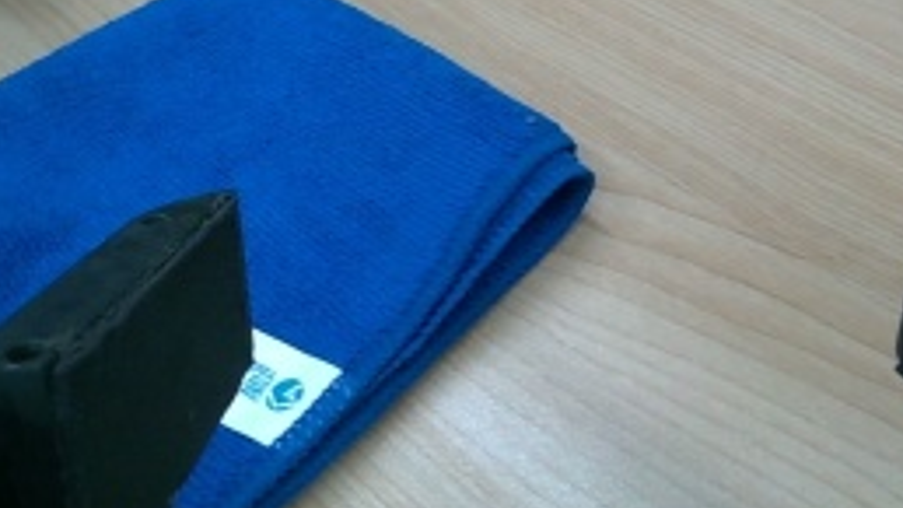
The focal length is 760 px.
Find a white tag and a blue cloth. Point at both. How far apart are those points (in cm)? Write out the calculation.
White tag: pixel (285, 376), depth ~ 15.8 cm
Blue cloth: pixel (246, 89), depth ~ 21.3 cm
Offset in the image plane ~ 7.1 cm
Depth offset = 21.3 - 15.8 = 5.5 cm
Distance = sqrt(offset in the image plane**2 + depth offset**2) = sqrt(7.1**2 + 5.5**2) = 9.0 cm
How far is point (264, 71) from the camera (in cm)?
21.6
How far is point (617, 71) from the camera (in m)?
0.231
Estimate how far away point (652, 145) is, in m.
0.210
